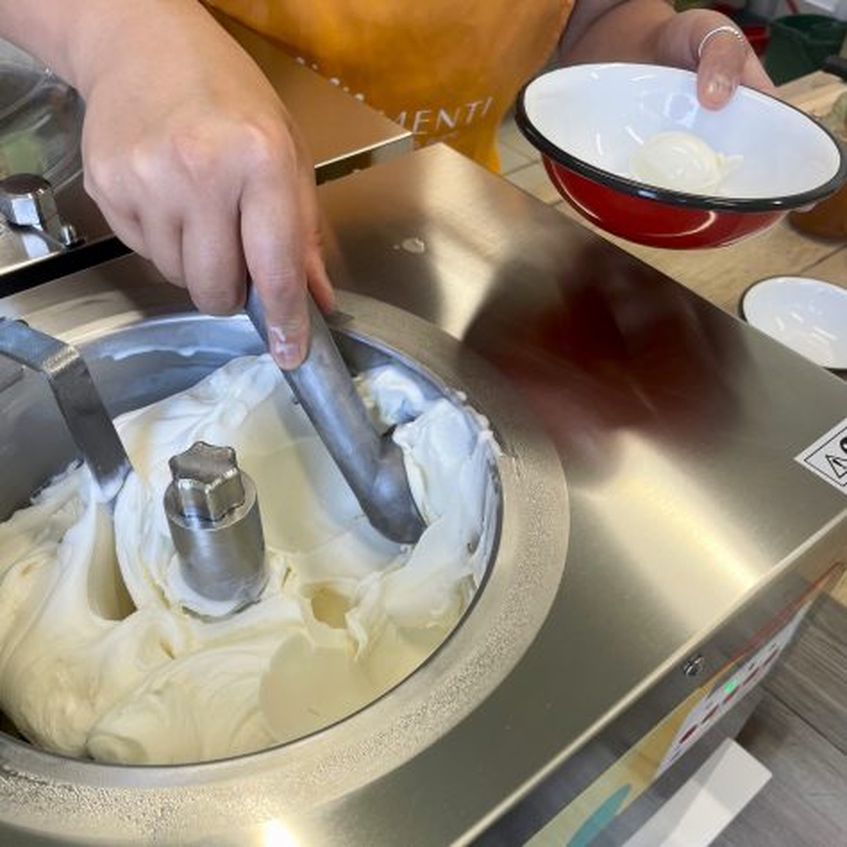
Query: Say the depth of the white gelato at <681, 163>. Measure in inches. Answer in JSON.
Result: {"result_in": 24.8}
Query: What's the camera depth reading for the metal scraper paddle at <349, 431>? Measure in inches. Answer in JSON.
Result: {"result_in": 21.6}
Query: camera to point <486, 442> distance pls
Measure in inches. Answer in JSON.
Result: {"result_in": 21.0}
Query: Camera distance of point <165, 217>? Measure in inches. Answer in JSON.
Result: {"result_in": 20.0}
Query: Please estimate how far the white gelato at <681, 163> lies from point <165, 217>. Measure in inches. Answer in JSON.
Result: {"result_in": 9.9}
Query: How far would I have to move to get from point <540, 286> to the metal scraper paddle at <349, 431> in a straight line? Measure in inches. Answer in JSON.
Result: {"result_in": 4.5}
Query: So how far away from us is point <540, 286> in this picture? Measure in inches. Answer in JSON.
Result: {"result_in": 23.6}
Query: what is distance of point <61, 356> to the camera
Measure in inches. Answer in JSON.
Result: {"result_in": 20.3}
